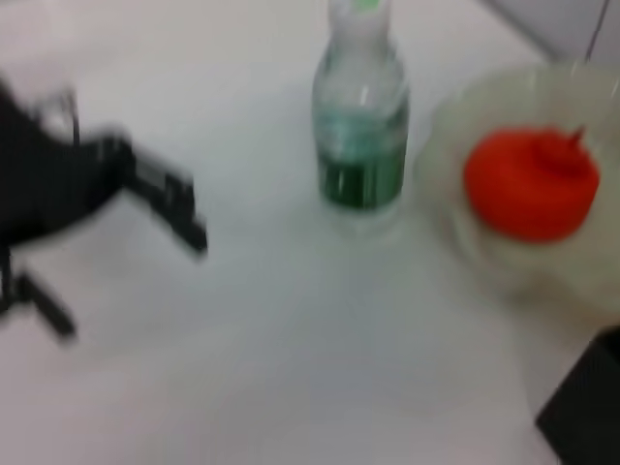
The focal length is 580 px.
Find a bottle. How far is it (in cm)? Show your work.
Pixel: (360, 94)
Endpoints: (313, 116), (408, 116)
Span in the image = 408 - 313 = 95 px
Real span ≈ 5.6 cm
Depth = focal length × real span / span in the image = 580 × 5.6 / 95 = 34.2 cm
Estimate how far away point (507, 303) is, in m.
0.38
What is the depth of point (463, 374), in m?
0.35
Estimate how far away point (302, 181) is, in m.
0.46
